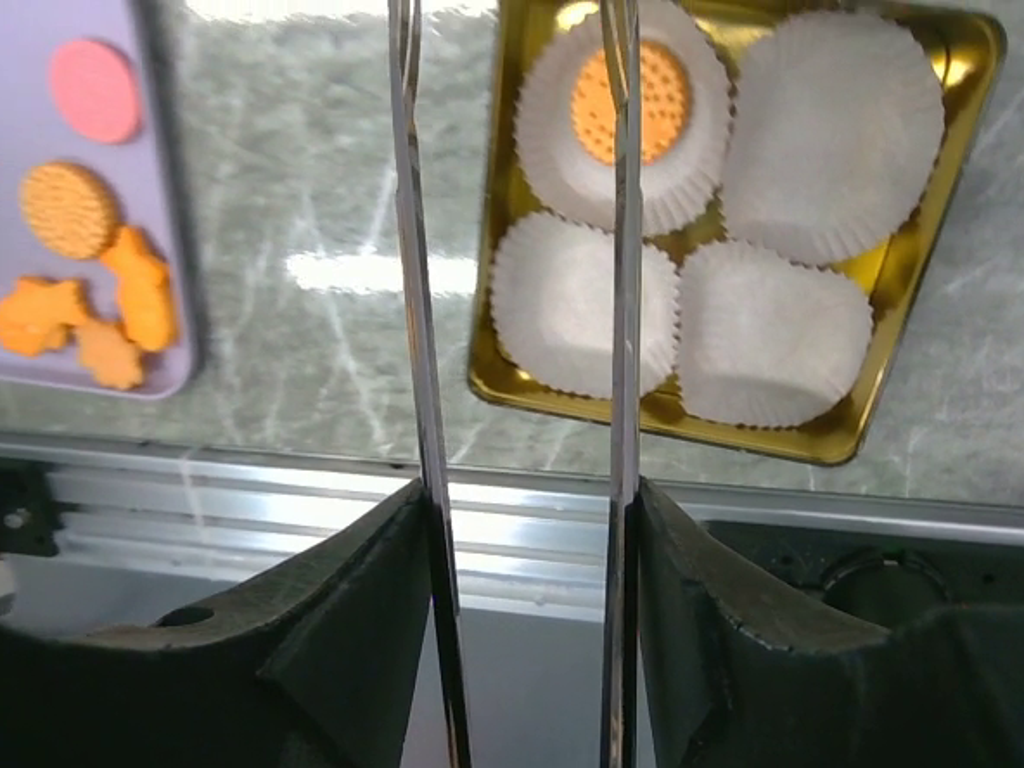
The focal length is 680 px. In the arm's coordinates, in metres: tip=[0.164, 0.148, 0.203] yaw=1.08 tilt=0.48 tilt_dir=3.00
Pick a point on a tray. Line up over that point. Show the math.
Tray: at (964, 42)
Spot straight below the gripper: (619, 288)
Gap right in the image: about 0.123 m
Gap up in the image: about 0.100 m
Image right, in the arm's axes = (cos(yaw), sin(yaw)) = (cos(1.08), sin(1.08)) = (0.471, 0.882)
Image up, in the arm's axes = (-sin(yaw), cos(yaw)) = (-0.882, 0.471)
Move = gap right * image right + gap up * image up = 0.123 * (0.471, 0.882) + 0.100 * (-0.882, 0.471) = (-0.030, 0.156) m
Target = tip + move = (0.164, 0.148) + (-0.030, 0.156) = (0.134, 0.304) m
Length of the move = sqrt((-0.030)^2 + 0.156^2) = 0.159 m
Already lined up (within 0.02 m)? 0.159 >= 0.02, so no
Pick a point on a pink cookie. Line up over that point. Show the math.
Pink cookie: at (96, 90)
Spot straight below the gripper: (619, 288)
Gap right in the image: about -0.248 m
Gap up in the image: about 0.086 m
Image right, in the arm's axes = (cos(yaw), sin(yaw)) = (cos(1.08), sin(1.08)) = (0.471, 0.882)
Image up, in the arm's axes = (-sin(yaw), cos(yaw)) = (-0.882, 0.471)
Move = gap right * image right + gap up * image up = -0.248 * (0.471, 0.882) + 0.086 * (-0.882, 0.471) = (-0.193, -0.178) m
Target = tip + move = (0.164, 0.148) + (-0.193, -0.178) = (-0.029, -0.030) m
Length of the move = sqrt((-0.193)^2 + (-0.178)^2) = 0.263 m
Already lined up (within 0.02 m)? 0.263 >= 0.02, so no
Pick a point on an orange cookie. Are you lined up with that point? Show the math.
Orange cookie: at (68, 206)
Spot straight below the gripper: (619, 288)
Gap right in the image: about -0.276 m
Gap up in the image: about 0.034 m
Image right, in the arm's axes = (cos(yaw), sin(yaw)) = (cos(1.08), sin(1.08)) = (0.471, 0.882)
Image up, in the arm's axes = (-sin(yaw), cos(yaw)) = (-0.882, 0.471)
Move = gap right * image right + gap up * image up = -0.276 * (0.471, 0.882) + 0.034 * (-0.882, 0.471) = (-0.160, -0.227) m
Target = tip + move = (0.164, 0.148) + (-0.160, -0.227) = (0.004, -0.079) m
Length of the move = sqrt((-0.160)^2 + (-0.227)^2) = 0.278 m
Lined up (within 0.02 m)? 0.278 >= 0.02, so no
